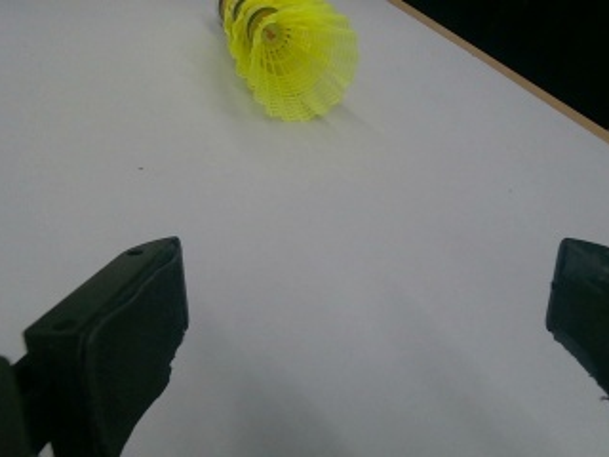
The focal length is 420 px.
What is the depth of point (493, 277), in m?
0.203
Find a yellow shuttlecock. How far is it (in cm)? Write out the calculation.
Location: (290, 37)
Opposite edges: (236, 59), (356, 59)
Size in pixels = 356 - 236 = 120 px
True size ≈ 6.9 cm
Distance = focal length · true size / size in pixels = 420 · 6.9 / 120 = 24.1 cm
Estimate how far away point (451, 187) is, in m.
0.245
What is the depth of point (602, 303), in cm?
7.8
